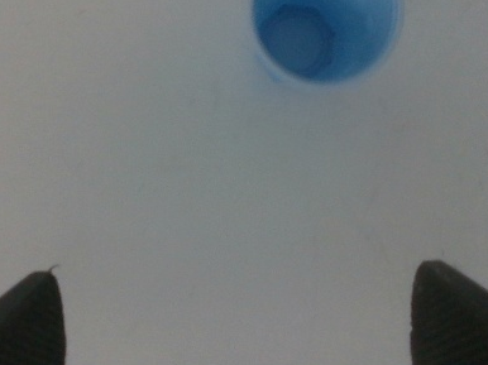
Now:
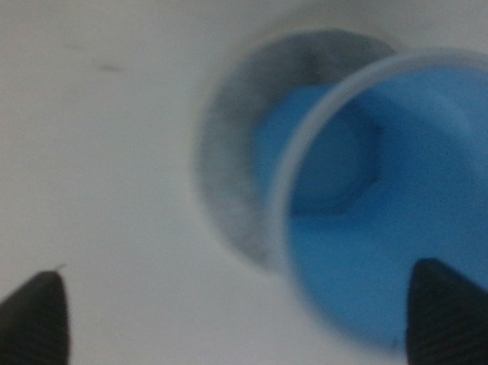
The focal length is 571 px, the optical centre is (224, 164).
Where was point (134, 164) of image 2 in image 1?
hidden
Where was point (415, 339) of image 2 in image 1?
on the gripper
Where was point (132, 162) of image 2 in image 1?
hidden
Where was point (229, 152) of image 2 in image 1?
out of view
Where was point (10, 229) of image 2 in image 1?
[371, 340]
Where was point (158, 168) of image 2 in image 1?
hidden
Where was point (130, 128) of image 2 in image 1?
hidden
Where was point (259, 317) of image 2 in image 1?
out of view
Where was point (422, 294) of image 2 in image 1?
on the gripper
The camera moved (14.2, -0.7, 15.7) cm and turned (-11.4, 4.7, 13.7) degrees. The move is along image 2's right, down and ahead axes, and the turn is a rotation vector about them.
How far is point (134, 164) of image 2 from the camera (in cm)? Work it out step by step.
Match in image 1: hidden, so can't triangulate
Estimated depth ≈ 19.4 cm
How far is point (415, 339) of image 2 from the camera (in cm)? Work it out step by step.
Match in image 1: it moves with the camera, so can't triangulate
Estimated depth ≈ 11.4 cm
